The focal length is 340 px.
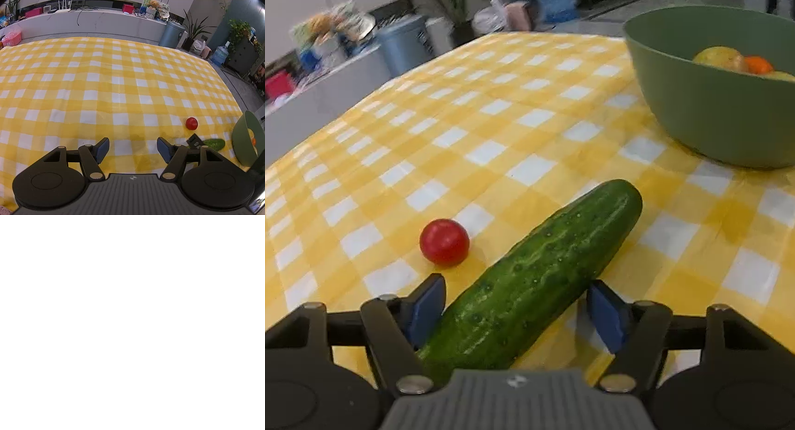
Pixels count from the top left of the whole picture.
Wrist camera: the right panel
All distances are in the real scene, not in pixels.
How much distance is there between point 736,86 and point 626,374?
0.544ft

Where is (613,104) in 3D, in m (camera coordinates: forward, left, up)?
(0.308, -0.079, 0.102)

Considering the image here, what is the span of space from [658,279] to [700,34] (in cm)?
25.5

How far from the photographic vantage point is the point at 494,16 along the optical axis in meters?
1.886

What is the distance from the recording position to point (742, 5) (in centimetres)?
212.5

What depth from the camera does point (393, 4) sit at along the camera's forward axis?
162.0 centimetres

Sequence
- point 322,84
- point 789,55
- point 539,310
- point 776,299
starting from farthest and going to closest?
point 322,84
point 789,55
point 776,299
point 539,310

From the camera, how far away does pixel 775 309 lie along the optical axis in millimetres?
140

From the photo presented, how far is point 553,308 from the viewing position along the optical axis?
12.6cm

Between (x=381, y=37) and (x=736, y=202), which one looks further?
(x=381, y=37)

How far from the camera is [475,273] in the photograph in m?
0.197

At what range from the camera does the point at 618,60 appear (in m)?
0.387

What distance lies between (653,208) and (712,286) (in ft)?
0.212

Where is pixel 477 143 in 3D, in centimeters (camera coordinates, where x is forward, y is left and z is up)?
(30.5, 4.6, 6.4)

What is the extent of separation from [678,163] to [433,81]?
0.380 meters

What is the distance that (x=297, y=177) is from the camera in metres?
0.347

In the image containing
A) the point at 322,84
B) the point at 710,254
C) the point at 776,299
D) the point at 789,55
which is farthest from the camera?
the point at 322,84

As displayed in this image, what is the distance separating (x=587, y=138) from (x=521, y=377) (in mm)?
239

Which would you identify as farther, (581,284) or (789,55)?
(789,55)

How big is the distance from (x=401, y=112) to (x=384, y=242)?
24.1 centimetres

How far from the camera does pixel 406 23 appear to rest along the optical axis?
130.4 cm

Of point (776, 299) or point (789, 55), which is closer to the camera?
point (776, 299)

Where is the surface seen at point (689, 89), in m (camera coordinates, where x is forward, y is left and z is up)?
(0.181, -0.095, 0.074)
